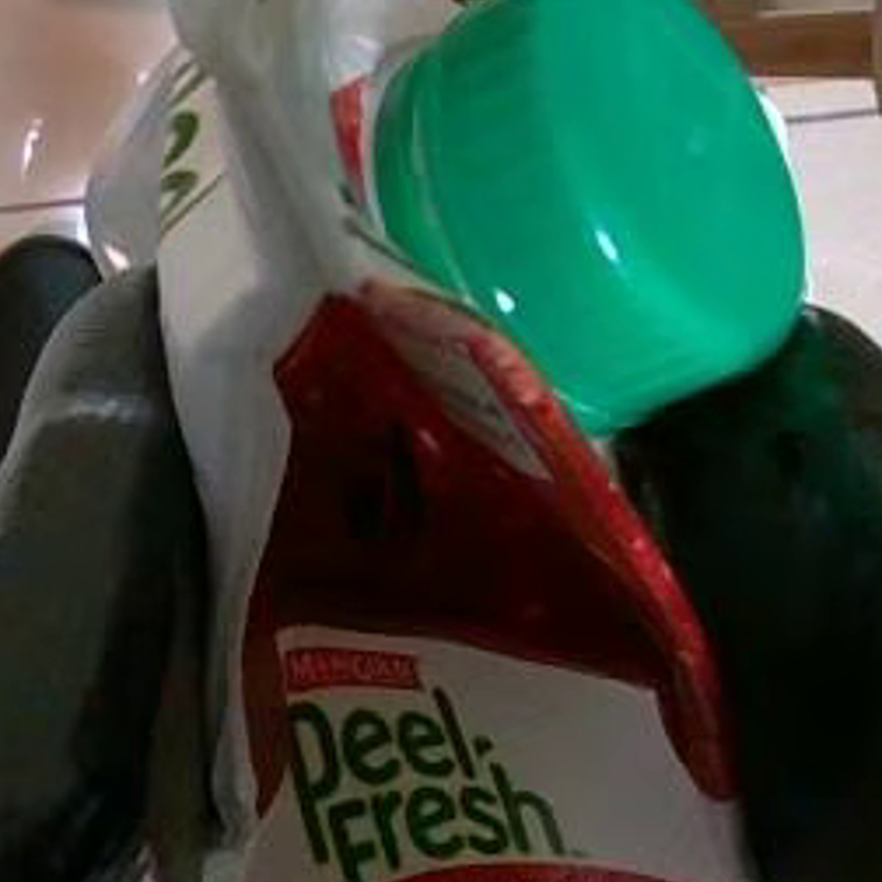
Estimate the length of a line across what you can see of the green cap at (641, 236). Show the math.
Actual span: about 2.5 cm
Edges: (453, 21), (755, 366)
Span in the image = sqrt((755 - 453)^2 + (366 - 21)^2) = 459 px
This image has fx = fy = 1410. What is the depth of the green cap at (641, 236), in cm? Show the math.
Distance from the camera = focal length * actual span / span in the image = 1410 * 2.5 / 459 = 7.7 cm
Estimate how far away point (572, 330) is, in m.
0.074
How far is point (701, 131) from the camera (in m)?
0.077
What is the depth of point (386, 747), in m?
0.088
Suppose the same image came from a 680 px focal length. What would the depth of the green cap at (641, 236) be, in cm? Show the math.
Distance from the camera = focal length * actual span / span in the image = 680 * 2.5 / 459 = 3.7 cm
